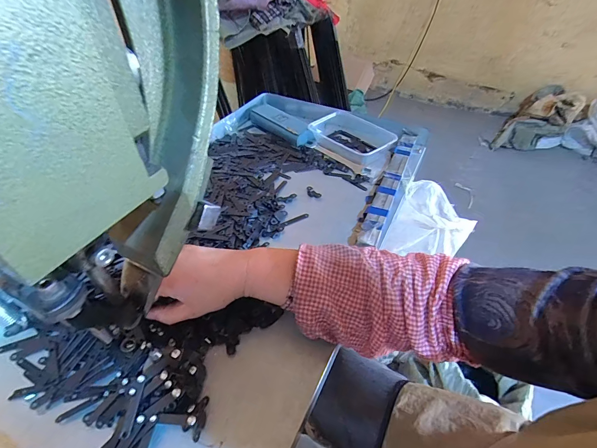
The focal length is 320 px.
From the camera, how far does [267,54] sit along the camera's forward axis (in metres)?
1.454

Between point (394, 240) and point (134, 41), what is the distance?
114.4 centimetres

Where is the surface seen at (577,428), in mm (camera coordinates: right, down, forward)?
(203, 149, 236)

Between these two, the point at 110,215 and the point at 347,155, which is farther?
the point at 347,155

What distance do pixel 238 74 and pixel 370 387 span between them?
61.01 inches

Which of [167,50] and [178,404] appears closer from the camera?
[167,50]

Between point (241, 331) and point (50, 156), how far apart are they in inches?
11.32

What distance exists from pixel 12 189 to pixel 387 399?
52.9 cm

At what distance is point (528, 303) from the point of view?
0.912 ft

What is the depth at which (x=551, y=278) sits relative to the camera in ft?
0.913

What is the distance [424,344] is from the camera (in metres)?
0.347

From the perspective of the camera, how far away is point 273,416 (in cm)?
32.0

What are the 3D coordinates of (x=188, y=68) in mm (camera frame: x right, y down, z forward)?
(-71, -100, 209)

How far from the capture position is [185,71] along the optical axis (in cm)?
21.0

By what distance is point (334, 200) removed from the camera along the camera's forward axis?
559 millimetres

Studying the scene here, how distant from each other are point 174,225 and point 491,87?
2.773 m

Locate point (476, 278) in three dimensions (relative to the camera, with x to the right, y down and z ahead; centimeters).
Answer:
(17.8, 5.5, 32.4)

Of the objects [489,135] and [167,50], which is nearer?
[167,50]

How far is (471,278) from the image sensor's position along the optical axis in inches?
12.95

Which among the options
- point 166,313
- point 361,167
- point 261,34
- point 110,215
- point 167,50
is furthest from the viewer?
point 261,34

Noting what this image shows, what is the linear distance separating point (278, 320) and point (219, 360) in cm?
7.9

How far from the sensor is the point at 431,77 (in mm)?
2555

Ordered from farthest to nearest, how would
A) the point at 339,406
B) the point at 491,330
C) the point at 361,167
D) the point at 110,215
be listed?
1. the point at 361,167
2. the point at 339,406
3. the point at 491,330
4. the point at 110,215
